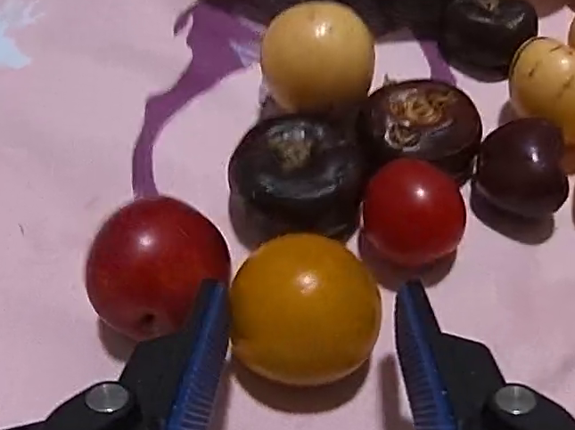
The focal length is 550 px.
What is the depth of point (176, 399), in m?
0.080
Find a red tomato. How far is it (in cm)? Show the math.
Location: (411, 212)
Edge pixels: (414, 158), (414, 266)
Span in the image = 266 - 158 = 108 px
Real span ≈ 3.0 cm
Distance = focal length * real span / span in the image = 550 * 3.0 / 108 = 15.3 cm
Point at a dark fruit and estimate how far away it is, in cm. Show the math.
Location: (298, 172)
Edge pixels: (228, 171), (363, 176)
Span in the image = sqrt((363 - 228)^2 + (176 - 171)^2) = 135 px
Real span ≈ 3.9 cm
Distance = focal length * real span / span in the image = 550 * 3.9 / 135 = 15.9 cm
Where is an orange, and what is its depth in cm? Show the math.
Location: (302, 296)
Edge pixels: (305, 233), (305, 385)
Span in the image = 385 - 233 = 152 px
Real span ≈ 3.6 cm
Distance = focal length * real span / span in the image = 550 * 3.6 / 152 = 13.0 cm
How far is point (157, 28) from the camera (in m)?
0.240
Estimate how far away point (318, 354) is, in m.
0.118
